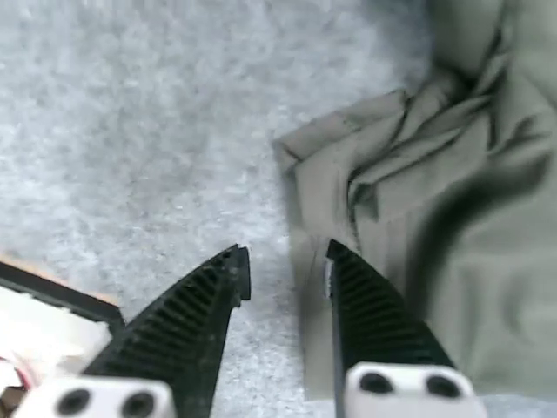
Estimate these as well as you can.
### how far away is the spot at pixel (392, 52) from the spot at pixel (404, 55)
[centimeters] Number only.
0.3

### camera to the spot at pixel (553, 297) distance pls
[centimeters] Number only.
12.8

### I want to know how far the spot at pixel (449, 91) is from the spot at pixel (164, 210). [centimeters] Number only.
9.3

